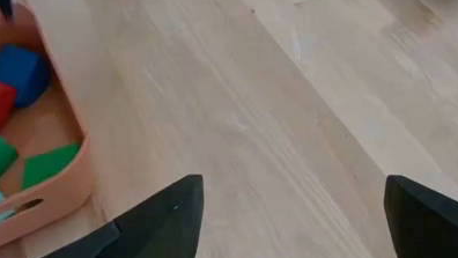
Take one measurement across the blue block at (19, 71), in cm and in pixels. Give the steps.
Actual size: about 2.8 cm
Endpoints: (8, 84), (37, 54)
Size in pixels = sqrt((37 - 8)^2 + (84 - 54)^2) = 42 px
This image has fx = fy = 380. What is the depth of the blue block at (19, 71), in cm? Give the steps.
Distance from the camera = focal length * actual size / size in pixels = 380 * 2.8 / 42 = 25.3 cm
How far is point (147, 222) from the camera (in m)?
0.07
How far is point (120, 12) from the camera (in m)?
0.35
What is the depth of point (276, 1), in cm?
38.7
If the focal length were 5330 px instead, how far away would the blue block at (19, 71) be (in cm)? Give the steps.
Distance from the camera = focal length * actual size / size in pixels = 5330 * 2.8 / 42 = 355.3 cm
